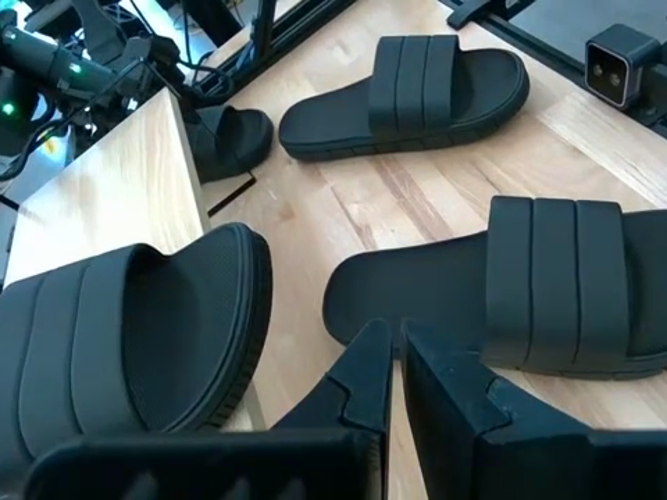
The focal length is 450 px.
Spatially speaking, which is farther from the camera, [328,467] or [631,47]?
[631,47]

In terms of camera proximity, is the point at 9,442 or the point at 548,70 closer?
the point at 9,442

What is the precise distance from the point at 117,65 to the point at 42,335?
36.4 cm

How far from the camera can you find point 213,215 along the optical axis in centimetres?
54.0

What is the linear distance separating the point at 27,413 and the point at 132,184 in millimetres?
229

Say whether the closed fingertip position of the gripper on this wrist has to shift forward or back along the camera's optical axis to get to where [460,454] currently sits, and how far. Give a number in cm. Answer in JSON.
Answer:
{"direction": "back", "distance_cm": 4.4}

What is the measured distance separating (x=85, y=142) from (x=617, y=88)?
0.499 metres

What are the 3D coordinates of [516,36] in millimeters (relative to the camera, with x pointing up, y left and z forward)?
(218, -187, 453)

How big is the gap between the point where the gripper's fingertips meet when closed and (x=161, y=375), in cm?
13.5

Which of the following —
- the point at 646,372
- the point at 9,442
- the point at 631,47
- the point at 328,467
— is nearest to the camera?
the point at 328,467

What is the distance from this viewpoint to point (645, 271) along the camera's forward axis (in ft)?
0.831

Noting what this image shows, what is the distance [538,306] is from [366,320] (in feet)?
0.415

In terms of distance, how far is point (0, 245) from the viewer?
10.235 ft

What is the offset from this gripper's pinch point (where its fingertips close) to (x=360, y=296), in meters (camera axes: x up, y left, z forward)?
(-0.015, -0.007, 0.232)

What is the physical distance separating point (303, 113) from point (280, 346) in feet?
0.859

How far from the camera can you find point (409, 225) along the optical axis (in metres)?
0.389

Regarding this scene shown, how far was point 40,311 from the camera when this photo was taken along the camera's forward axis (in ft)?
0.701

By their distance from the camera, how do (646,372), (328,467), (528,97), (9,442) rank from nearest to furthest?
(328,467) → (9,442) → (646,372) → (528,97)

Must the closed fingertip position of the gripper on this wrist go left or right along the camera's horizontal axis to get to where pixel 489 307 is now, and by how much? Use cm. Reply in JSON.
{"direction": "right", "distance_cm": 7.3}

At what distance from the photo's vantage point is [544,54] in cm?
41.7

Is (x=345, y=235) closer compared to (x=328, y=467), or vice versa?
(x=328, y=467)

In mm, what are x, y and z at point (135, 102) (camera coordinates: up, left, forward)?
(161, 215, 497)

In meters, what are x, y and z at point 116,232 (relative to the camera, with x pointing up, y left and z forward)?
(0.013, 0.166, 0.350)

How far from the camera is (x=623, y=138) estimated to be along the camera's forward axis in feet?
1.091

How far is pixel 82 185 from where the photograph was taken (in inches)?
16.64

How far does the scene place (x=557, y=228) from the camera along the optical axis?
0.828 ft

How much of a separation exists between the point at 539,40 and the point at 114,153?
0.421 metres
